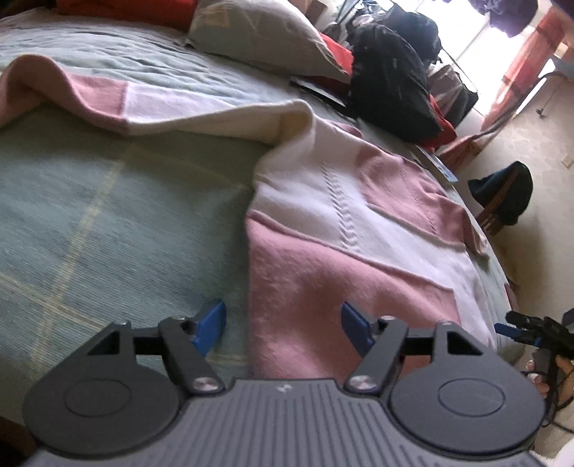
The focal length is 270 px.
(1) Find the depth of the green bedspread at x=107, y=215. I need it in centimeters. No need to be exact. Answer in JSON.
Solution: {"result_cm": 14}
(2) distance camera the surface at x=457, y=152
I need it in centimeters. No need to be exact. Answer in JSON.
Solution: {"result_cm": 193}
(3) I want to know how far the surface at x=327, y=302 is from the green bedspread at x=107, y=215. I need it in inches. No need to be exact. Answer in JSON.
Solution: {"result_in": 6}
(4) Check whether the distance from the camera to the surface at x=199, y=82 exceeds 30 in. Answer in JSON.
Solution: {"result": false}
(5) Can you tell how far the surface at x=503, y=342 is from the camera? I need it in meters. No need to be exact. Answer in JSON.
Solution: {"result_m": 0.38}
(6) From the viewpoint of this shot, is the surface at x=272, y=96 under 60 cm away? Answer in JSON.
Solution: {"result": true}
